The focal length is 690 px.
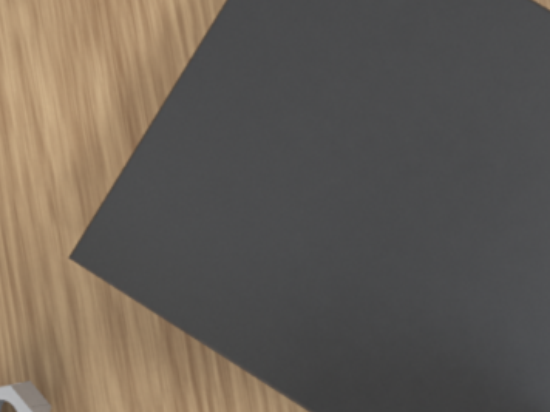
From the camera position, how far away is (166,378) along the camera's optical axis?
15.3 centimetres

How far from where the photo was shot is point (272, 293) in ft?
0.41

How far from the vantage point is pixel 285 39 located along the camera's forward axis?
0.13 m

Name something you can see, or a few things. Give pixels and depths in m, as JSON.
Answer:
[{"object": "box", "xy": [410, 199], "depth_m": 0.121}]

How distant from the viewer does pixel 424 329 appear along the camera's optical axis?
0.387 ft

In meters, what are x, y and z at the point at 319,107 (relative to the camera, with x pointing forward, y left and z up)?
(0.127, -0.008, 0.018)

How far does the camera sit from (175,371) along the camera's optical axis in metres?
0.15

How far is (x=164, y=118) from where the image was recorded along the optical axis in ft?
0.44

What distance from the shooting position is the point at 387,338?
0.12 metres

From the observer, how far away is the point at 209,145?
13.1 cm
